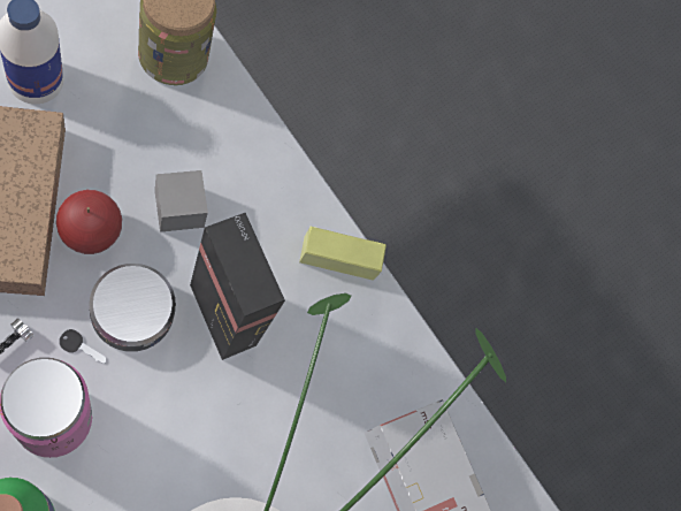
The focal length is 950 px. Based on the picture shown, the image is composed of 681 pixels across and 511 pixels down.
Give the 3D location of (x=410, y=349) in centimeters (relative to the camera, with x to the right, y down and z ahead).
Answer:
(7.4, 10.0, 102.5)

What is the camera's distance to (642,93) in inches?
85.23

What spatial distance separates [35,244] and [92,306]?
83mm

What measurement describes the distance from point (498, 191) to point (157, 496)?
1256 mm

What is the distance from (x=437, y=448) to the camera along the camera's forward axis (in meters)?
0.933

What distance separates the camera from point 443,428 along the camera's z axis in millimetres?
940

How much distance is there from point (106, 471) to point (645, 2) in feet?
5.941

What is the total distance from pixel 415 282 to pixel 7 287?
1093 mm

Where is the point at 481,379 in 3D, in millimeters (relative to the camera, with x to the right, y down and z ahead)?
(275, 241, 1879)

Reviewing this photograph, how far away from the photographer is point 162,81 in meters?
1.043

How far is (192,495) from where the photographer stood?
932 millimetres

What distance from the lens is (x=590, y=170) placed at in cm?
207.5

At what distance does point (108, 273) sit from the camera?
943mm

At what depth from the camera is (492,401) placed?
1871 millimetres
